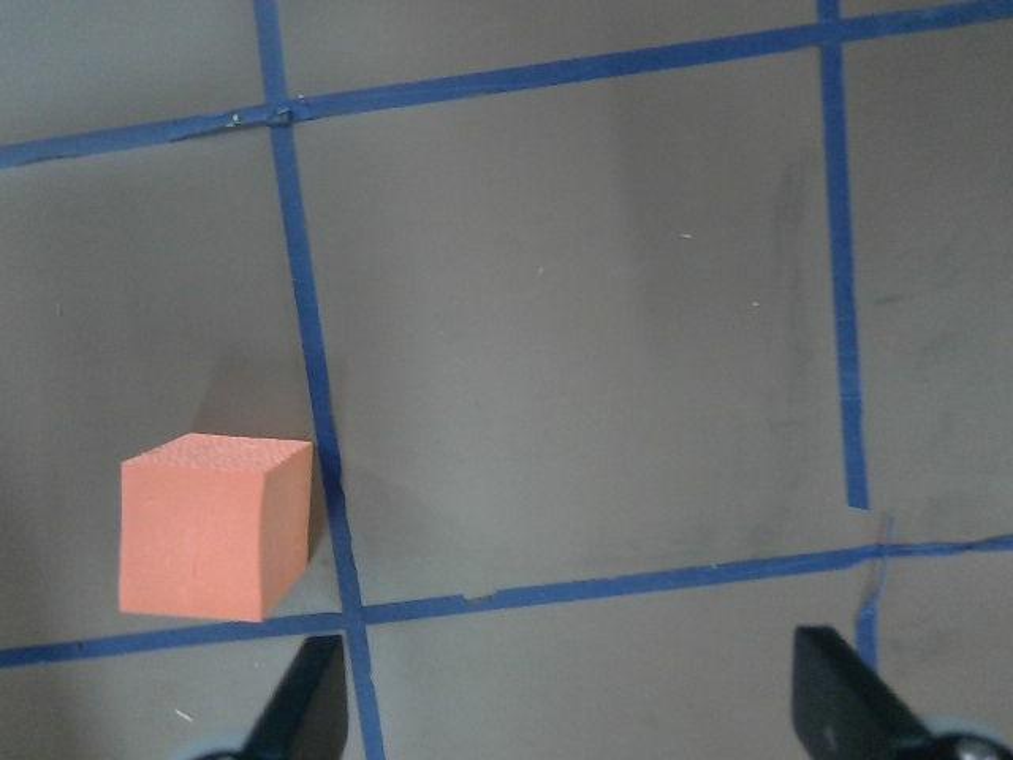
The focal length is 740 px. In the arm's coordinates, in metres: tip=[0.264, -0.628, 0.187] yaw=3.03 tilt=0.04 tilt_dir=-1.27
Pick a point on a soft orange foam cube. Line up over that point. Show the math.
Soft orange foam cube: at (216, 505)
Where the gripper would land: (545, 480)
Gap right in the image ≈ -0.129 m
Gap up in the image ≈ 0.005 m, ignoring height (the point only appears below the landing spot because of the viewpoint)
Image right, in the arm's axes = (cos(yaw), sin(yaw)) = (cos(3.03), sin(3.03)) = (-0.994, 0.111)
Image up, in the arm's axes = (-sin(yaw), cos(yaw)) = (-0.111, -0.994)
Move = gap right × image right + gap up × image up = -0.129 × (-0.994, 0.111) + 0.005 × (-0.111, -0.994) = (0.128, -0.019) m
Goal = tip + move = (0.264, -0.628) + (0.128, -0.019) = (0.392, -0.647) m
Length of the move = √(0.128² + (-0.019)²) = 0.129 m
Lined up before the move (within 0.02 m)? 0.129 ≥ 0.02, so no
